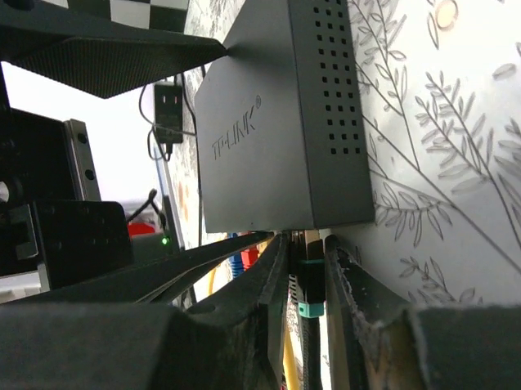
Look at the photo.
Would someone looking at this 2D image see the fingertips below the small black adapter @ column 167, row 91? yes
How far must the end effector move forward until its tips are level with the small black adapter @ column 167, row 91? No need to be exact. roughly 0.29 meters
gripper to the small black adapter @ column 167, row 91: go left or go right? left
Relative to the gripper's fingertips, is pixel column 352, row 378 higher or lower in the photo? lower
